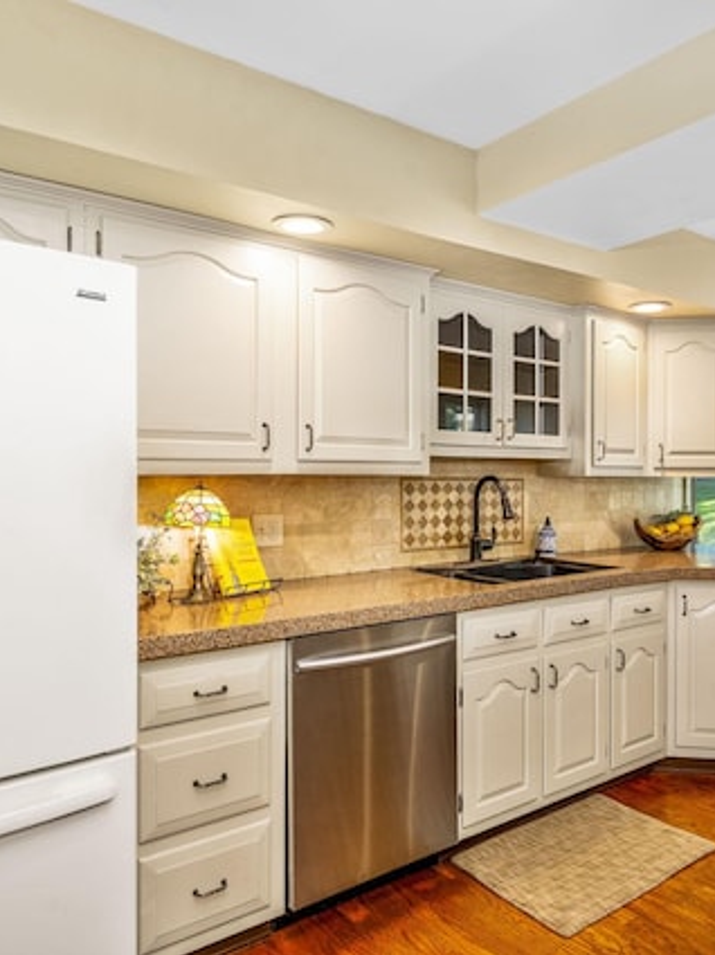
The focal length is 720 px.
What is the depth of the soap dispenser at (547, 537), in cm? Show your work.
Edge pixels: (547, 515), (547, 558)
Real size ≈ 20.5 cm
Size in the image = 558 - 515 = 43 px
Depth = focal length · real size / size in the image = 720 · 20.5 / 43 = 343.3 cm
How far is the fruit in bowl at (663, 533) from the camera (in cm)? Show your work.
Edge pixels: (636, 533), (701, 521)
Real size ≈ 35.8 cm
Size in the image = √((701 - 636)² + (533 - 521)²) = 66 px
Depth = focal length · real size / size in the image = 720 · 35.8 / 66 = 390.5 cm
